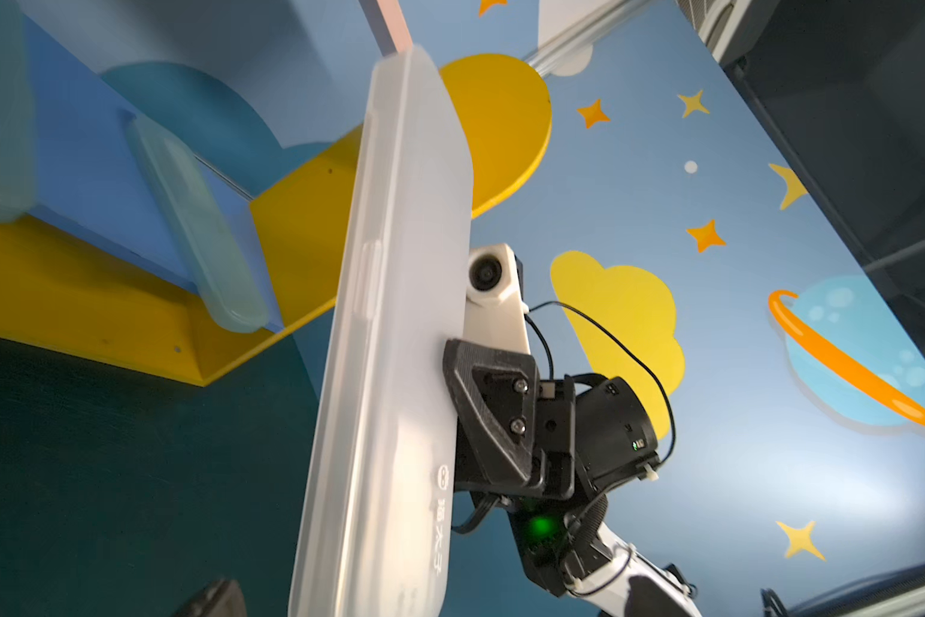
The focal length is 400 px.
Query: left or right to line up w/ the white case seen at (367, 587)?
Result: Left.
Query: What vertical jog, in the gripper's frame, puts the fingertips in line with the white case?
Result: Down 0.8 inches.
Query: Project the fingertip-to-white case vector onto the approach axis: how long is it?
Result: 0.6 inches.
